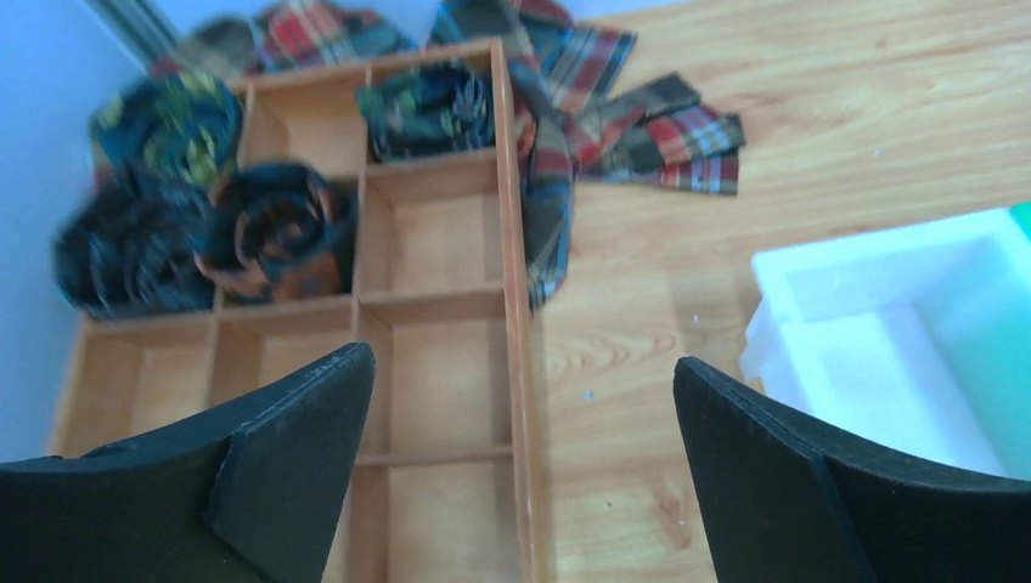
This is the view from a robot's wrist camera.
- To pick up the plaid cloth near <274, 270>, how wide is it across?
[A] 8.4 centimeters
[B] 15.7 centimeters
[C] 54.0 centimeters
[D] 29.1 centimeters
- [A]
- What is the depth value of the wooden organiser near <438, 521>?
[A] 28.2 centimeters
[B] 14.0 centimeters
- [A]
- How much distance lies between the wooden organiser near <438, 521> and the plaid cloth near <274, 270>, point to point?
[A] 15.8 centimeters
[B] 30.4 centimeters
- [A]
